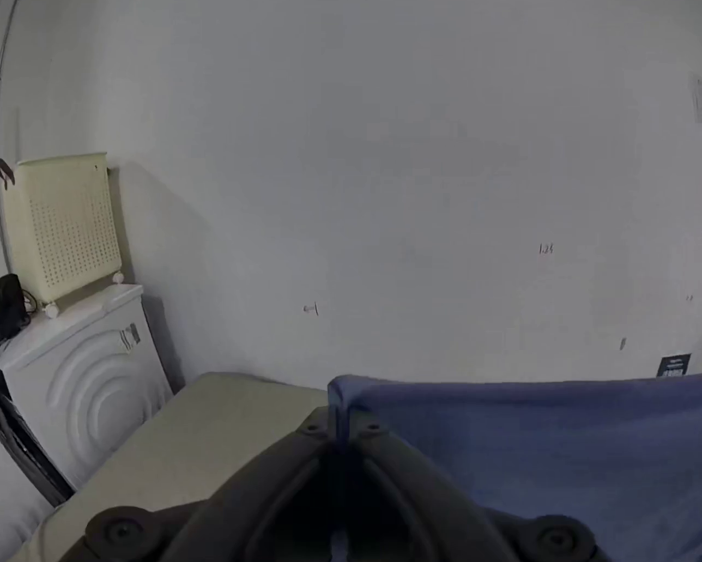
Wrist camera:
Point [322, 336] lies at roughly 911mm from the camera.
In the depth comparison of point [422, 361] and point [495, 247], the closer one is point [495, 247].
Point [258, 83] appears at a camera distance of 711mm.
